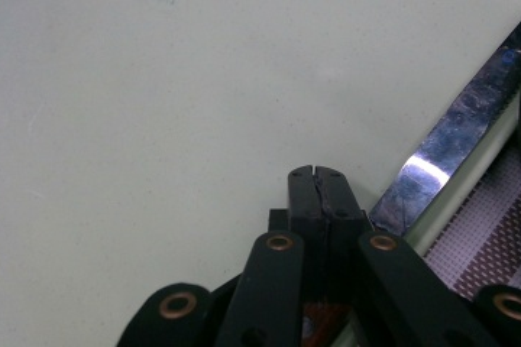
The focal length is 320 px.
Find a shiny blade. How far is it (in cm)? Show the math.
Position in the image: (455, 136)
Edges: (449, 109), (482, 135)
Apparent size = √((482 − 449)² + (135 − 109)²) = 42 px
Real size ≈ 1.4 cm
Depth = focal length × real size ÷ apparent size = 320 × 1.4 ÷ 42 = 10.7 cm
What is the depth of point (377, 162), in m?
0.12
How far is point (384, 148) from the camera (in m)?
0.12
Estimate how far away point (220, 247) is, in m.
0.12
